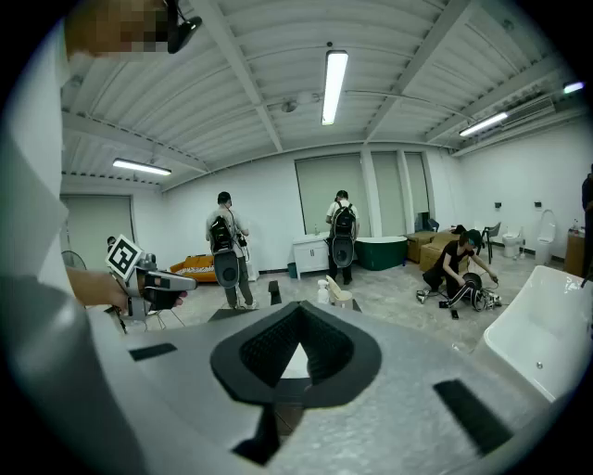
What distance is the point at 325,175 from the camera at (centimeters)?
317.6 cm
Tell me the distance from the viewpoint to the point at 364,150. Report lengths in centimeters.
288.0 cm
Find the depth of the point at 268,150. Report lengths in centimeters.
288.6 cm
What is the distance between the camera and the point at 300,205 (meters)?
3.219 m
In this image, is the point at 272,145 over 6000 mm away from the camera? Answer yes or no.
No
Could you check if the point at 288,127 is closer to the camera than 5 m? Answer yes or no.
Yes
